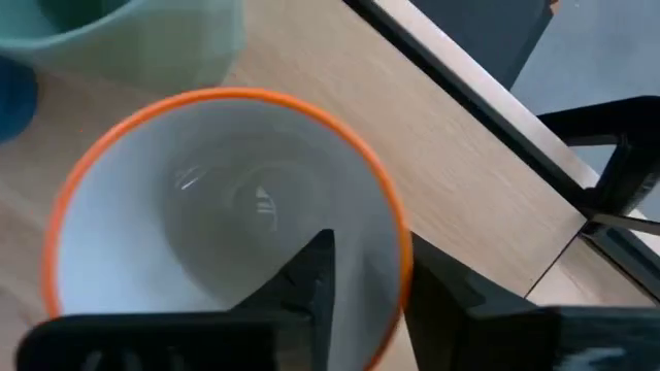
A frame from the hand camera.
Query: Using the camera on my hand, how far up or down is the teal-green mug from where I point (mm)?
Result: 60 up
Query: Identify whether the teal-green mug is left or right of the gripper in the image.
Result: left
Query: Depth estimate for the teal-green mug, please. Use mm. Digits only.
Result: 102
